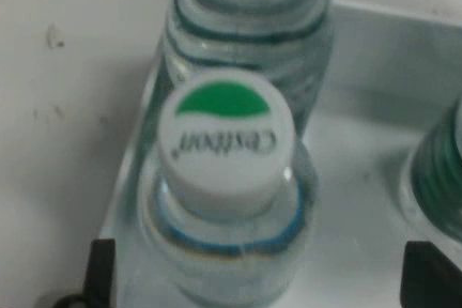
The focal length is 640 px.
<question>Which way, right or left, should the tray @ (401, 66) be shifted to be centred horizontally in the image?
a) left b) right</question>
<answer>a) left</answer>
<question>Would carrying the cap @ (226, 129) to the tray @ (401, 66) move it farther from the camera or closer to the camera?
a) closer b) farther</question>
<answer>b) farther</answer>
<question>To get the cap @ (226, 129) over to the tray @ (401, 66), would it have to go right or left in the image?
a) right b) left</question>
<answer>a) right</answer>
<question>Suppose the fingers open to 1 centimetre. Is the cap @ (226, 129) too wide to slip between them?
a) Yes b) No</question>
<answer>a) Yes</answer>
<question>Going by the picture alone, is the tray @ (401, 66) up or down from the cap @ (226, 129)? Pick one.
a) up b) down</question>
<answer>a) up</answer>
